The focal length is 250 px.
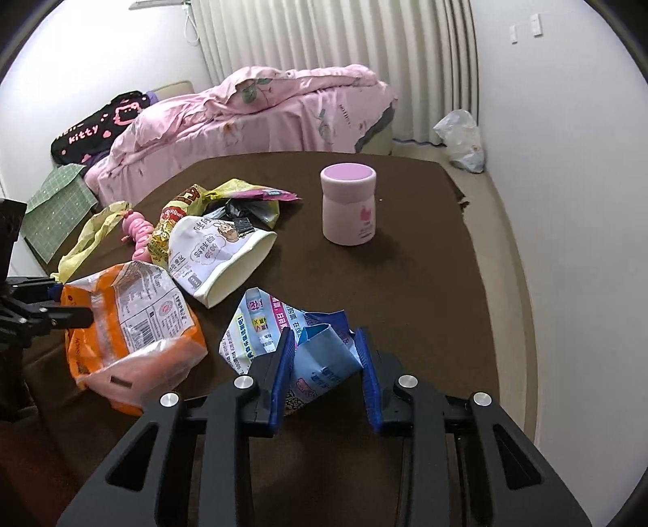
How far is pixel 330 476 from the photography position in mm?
99

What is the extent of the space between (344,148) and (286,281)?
2.097 ft

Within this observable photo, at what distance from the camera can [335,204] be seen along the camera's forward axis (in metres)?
0.211

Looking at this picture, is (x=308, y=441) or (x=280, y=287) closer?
(x=308, y=441)

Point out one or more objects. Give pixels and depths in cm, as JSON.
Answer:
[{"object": "pink bed", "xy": [263, 109], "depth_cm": 50.6}, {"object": "pink jar", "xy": [348, 206], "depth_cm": 20.8}]

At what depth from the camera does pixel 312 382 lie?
10.0 cm

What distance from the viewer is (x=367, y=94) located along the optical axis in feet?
3.016

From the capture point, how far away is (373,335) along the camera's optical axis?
16.4 cm

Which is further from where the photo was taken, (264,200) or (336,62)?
(336,62)

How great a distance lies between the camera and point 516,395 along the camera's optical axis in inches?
16.91

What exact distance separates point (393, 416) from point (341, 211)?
0.578ft

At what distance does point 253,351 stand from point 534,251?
0.923 meters

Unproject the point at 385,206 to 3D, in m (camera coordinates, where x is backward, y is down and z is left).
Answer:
(-0.283, -0.077, -0.073)

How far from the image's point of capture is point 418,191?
0.312 meters

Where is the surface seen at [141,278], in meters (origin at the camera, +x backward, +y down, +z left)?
(-0.171, 0.005, 0.154)

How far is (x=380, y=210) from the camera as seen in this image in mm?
279

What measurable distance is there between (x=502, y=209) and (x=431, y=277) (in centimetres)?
119.3

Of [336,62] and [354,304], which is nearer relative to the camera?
[354,304]
